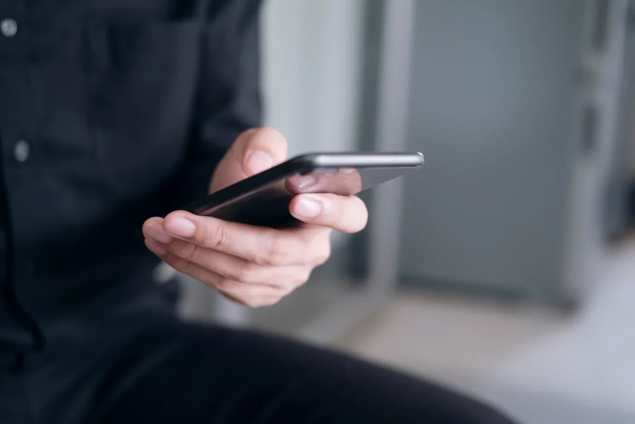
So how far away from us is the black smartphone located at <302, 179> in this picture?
16.9 inches
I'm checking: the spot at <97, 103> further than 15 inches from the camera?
Yes
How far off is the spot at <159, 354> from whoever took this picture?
23.8 inches
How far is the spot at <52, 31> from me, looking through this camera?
23.1 inches
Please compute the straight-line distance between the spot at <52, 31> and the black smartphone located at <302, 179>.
9.7 inches
